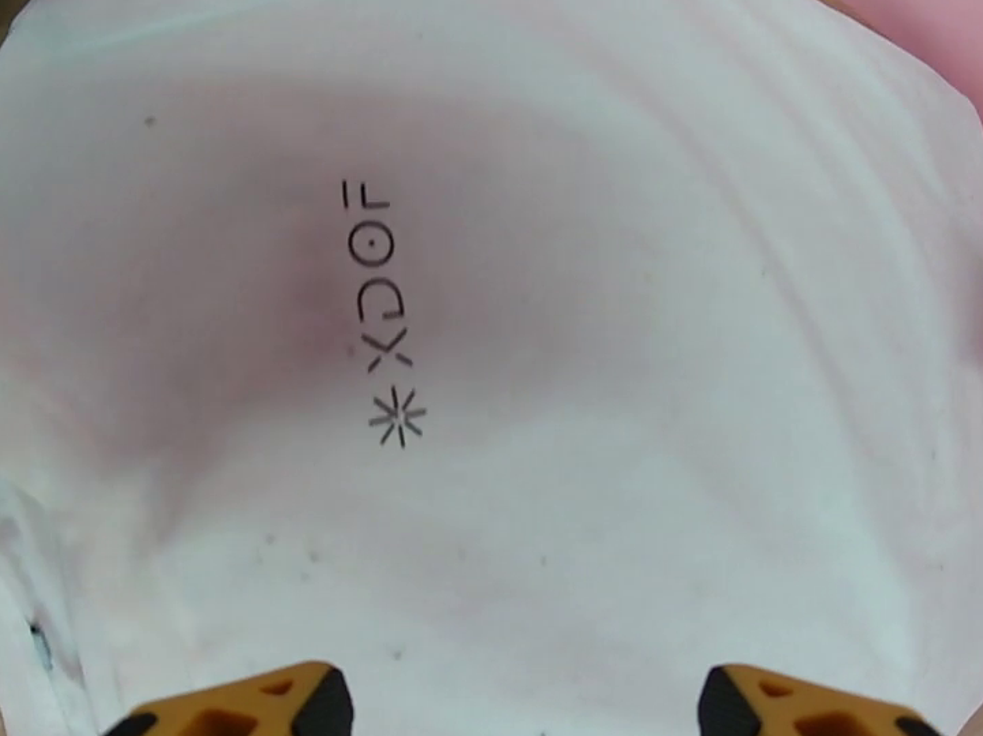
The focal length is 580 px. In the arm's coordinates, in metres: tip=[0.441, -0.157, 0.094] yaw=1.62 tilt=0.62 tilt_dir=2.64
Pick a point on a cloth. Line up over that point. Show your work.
Cloth: at (526, 357)
Spot straight below the gripper: (427, 584)
Error right in the image ≈ 0.031 m
Error up in the image ≈ 0.070 m
Image right, in the arm's axes = (cos(yaw), sin(yaw)) = (cos(1.62), sin(1.62)) = (-0.049, 0.999)
Image up, in the arm's axes = (-sin(yaw), cos(yaw)) = (-0.999, -0.049)
Move = error right · image right + error up · image up = 0.031 · (-0.049, 0.999) + 0.070 · (-0.999, -0.049) = (-0.071, 0.028) m
Goal = tip + move = (0.441, -0.157) + (-0.071, 0.028) = (0.370, -0.129) m
Distance to move = √((-0.071)² + 0.028²) = 0.076 m
Lined up before the move (within 0.02 m)? 0.076 ≥ 0.02, so no
